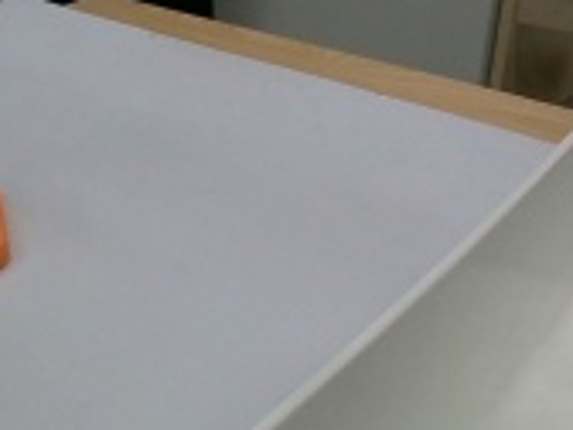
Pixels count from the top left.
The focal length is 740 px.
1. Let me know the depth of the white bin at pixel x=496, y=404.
25.6 cm
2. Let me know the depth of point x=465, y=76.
159.8 cm
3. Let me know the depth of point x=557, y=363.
28.0 cm
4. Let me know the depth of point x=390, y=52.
164.9 cm
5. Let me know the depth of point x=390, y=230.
35.9 cm
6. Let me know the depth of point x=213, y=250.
34.5 cm
